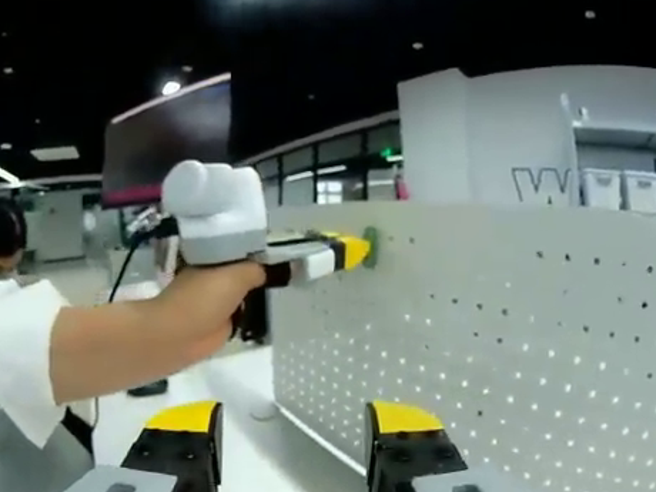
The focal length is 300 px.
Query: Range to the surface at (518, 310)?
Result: 21.1 cm
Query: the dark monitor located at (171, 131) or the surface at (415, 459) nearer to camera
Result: the surface at (415, 459)
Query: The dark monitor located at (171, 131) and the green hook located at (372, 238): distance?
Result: 73.3 cm
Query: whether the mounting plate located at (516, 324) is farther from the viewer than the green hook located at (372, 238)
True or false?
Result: false
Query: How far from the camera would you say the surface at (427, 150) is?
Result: 273.6 cm
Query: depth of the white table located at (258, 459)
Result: 36.0 cm
